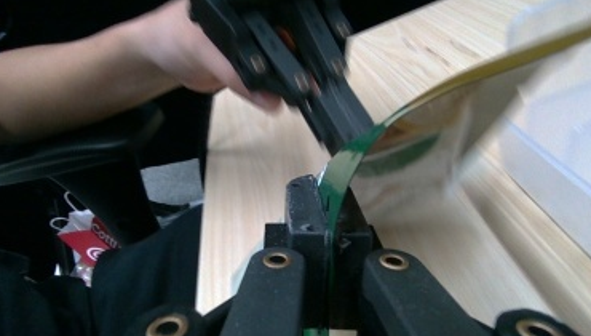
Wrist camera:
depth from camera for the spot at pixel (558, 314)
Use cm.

Estimated at 16.3cm.

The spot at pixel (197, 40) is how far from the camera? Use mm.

219mm, roughly.

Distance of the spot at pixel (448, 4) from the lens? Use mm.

Around 457mm.

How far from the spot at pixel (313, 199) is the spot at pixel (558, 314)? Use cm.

They're about 14.8cm apart.

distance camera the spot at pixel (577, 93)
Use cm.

21.5cm or so.

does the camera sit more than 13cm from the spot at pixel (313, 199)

no

